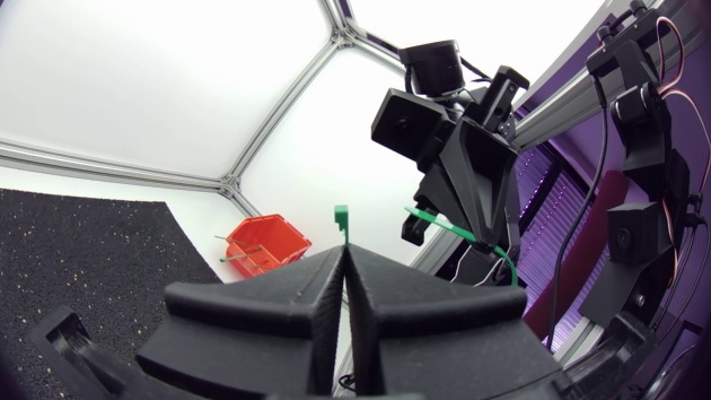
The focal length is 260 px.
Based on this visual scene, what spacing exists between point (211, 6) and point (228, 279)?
0.64 metres

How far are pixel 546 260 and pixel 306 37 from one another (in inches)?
115.69

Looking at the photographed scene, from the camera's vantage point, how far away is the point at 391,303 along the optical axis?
0.04 m

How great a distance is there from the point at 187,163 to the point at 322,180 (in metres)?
0.46

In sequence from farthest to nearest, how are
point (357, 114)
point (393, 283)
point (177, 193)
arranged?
point (357, 114) > point (177, 193) > point (393, 283)

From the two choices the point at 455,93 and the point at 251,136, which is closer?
the point at 455,93

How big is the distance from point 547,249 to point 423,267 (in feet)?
7.78

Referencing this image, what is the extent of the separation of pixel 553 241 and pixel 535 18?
272.1 cm

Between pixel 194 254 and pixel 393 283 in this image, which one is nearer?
pixel 393 283

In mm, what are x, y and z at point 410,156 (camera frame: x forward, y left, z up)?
(205, -45, 35)

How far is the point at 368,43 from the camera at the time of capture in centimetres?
81.6

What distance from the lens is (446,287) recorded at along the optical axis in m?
0.05

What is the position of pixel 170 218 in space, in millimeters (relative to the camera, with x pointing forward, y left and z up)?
(509, 449, -55)

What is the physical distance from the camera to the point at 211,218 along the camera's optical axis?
2.248 ft

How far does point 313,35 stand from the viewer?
0.75 metres

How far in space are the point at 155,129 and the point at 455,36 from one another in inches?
32.20

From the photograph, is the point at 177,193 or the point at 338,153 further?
the point at 338,153

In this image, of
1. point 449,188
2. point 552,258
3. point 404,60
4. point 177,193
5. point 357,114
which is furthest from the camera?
point 552,258

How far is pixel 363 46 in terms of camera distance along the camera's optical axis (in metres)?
0.82

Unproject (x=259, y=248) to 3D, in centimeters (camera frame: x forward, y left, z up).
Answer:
(73.8, 29.4, -15.1)

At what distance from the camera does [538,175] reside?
7.449ft

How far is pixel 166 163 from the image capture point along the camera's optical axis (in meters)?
0.60

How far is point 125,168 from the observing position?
44.8 cm
